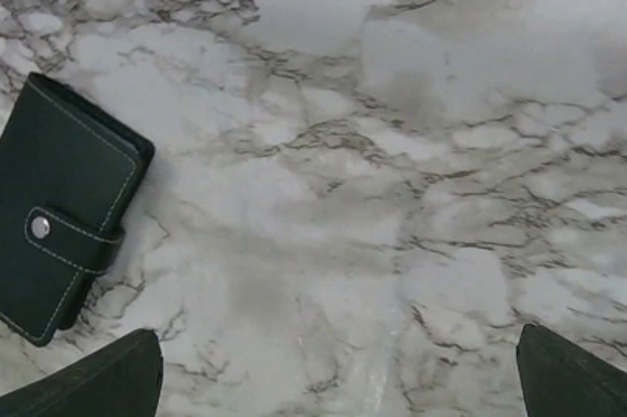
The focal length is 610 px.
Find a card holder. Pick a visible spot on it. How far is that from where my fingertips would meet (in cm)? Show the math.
Where the fingertips would meet: at (337, 342), depth ≈ 14.9 cm
Card holder: at (41, 231), depth ≈ 26.9 cm
Ahead = object depth - fingertip depth = 26.9 - 14.9 = 12.0 cm
Right of the fingertips ≈ -13.6 cm
Down from the fingertips ≈ -3.3 cm
Straight-line distance = √(ahead² + right² + down²) = √(12.0² + (-13.6)² + (-3.3)²) = 18.4 cm
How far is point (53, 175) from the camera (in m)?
0.273
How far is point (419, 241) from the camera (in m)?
0.245
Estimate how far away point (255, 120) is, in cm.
26.3
